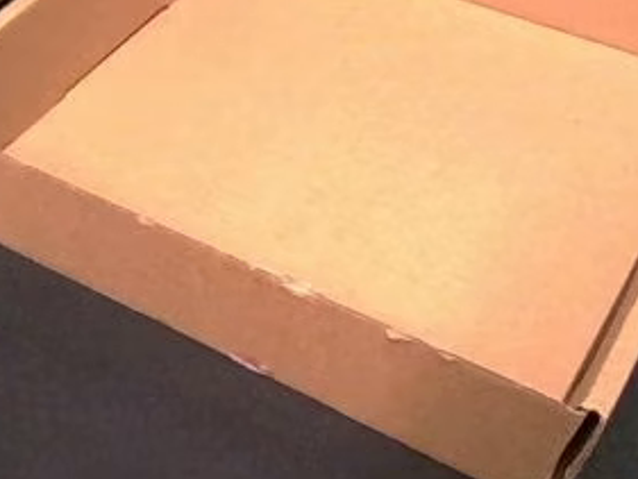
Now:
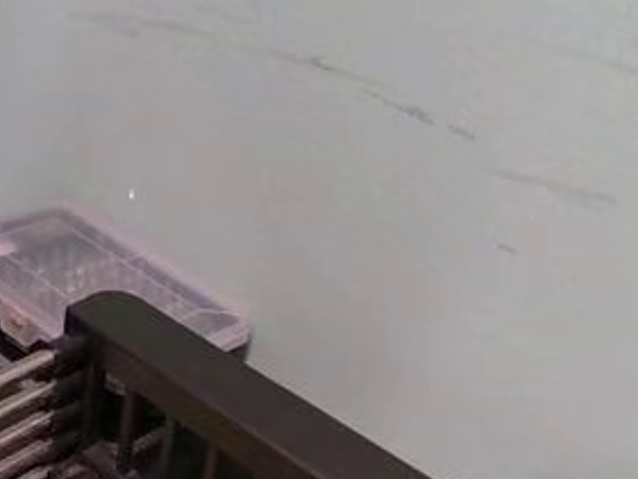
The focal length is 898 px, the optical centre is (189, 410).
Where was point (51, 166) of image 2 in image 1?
out of view
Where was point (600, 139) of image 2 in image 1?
out of view
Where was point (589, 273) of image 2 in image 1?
out of view
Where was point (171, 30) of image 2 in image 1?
out of view
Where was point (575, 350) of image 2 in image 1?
out of view
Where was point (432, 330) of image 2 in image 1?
out of view
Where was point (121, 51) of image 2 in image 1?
out of view
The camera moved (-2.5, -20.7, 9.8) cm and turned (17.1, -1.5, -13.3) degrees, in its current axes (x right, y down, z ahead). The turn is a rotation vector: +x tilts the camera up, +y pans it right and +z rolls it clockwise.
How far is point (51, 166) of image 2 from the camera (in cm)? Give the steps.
In image 1: out of view, so can't triangulate
Depth ≈ 53.3 cm
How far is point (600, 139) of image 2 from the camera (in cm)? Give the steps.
In image 1: out of view, so can't triangulate
Depth ≈ 29.8 cm
